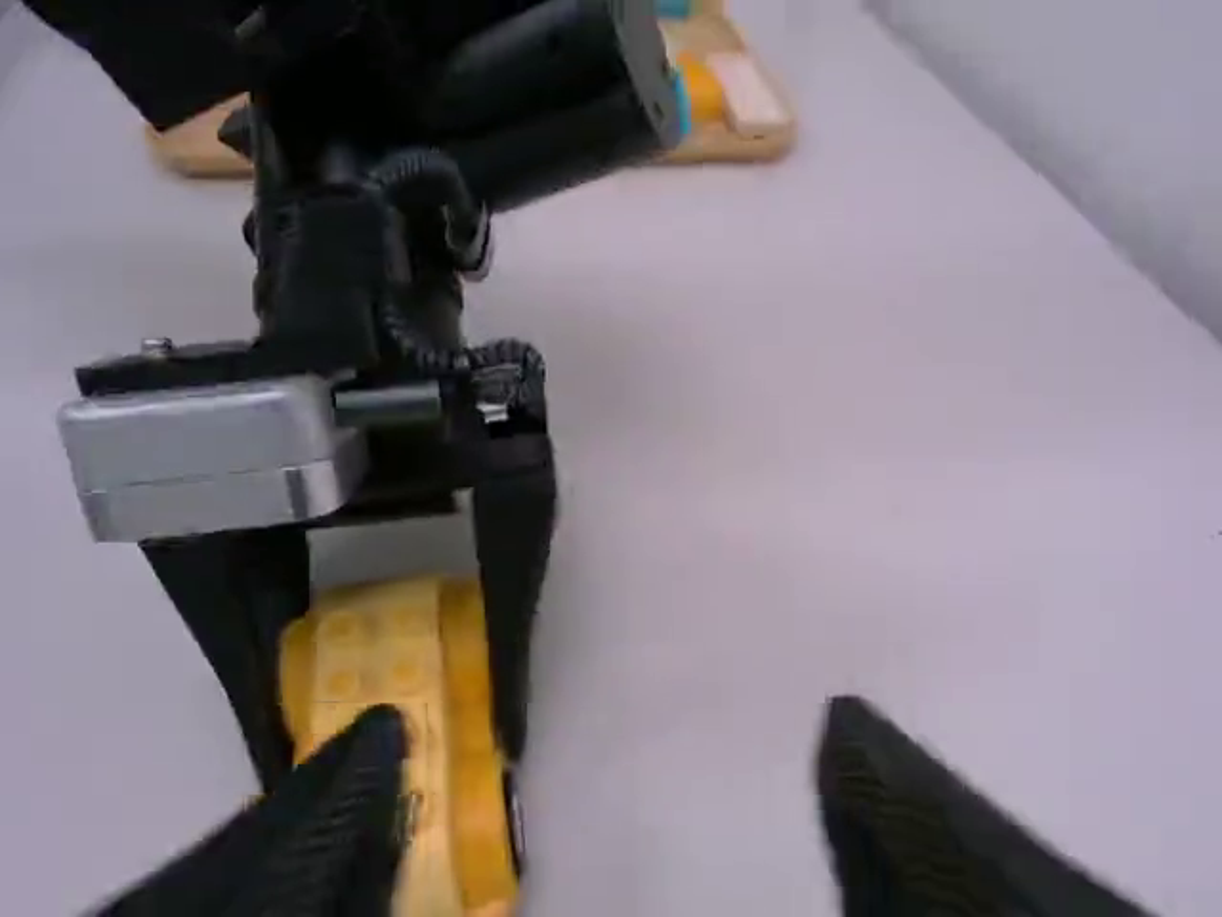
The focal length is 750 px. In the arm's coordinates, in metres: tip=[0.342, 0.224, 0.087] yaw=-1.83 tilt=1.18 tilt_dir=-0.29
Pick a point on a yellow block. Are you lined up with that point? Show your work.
Yellow block: pixel (405, 644)
Going straight down, the gripper lands: below the picture
Offset right in the picture ≈ -0.047 m
Offset up in the picture ≈ 0.054 m
Picture right, in the arm's axes = (cos(yaw), sin(yaw)) = (cos(-1.83), sin(-1.83)) = (-0.256, -0.967)
Picture up, in the arm's axes = (-sin(yaw), cos(yaw)) = (0.967, -0.256)
Move = offset right * picture right + offset up * picture up = -0.047 * (-0.256, -0.967) + 0.054 * (0.967, -0.256) = (0.064, 0.032) m
Goal = tip + move = (0.342, 0.224) + (0.064, 0.032) = (0.406, 0.256) m
Distance to move = sqrt(0.064^2 + 0.032^2) = 0.072 m
Lined up (within 0.02 m)? 0.072 >= 0.02, so no
